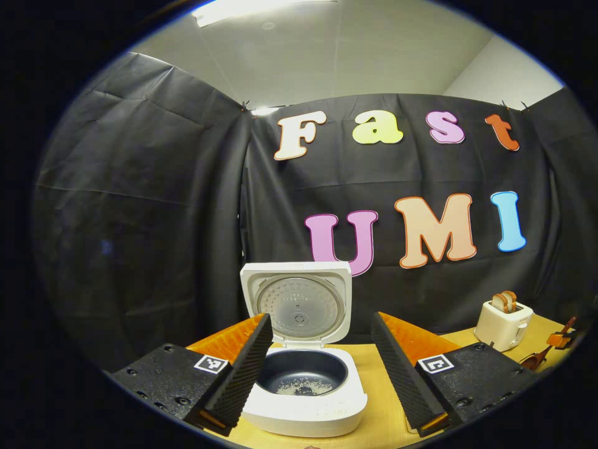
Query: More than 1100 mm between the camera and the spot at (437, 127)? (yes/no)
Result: no
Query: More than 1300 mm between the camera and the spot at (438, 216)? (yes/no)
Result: no
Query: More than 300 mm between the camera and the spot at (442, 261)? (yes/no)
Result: yes
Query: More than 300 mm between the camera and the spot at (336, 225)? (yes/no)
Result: yes
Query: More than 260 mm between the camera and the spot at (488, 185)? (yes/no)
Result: yes
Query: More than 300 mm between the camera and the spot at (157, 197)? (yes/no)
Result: yes
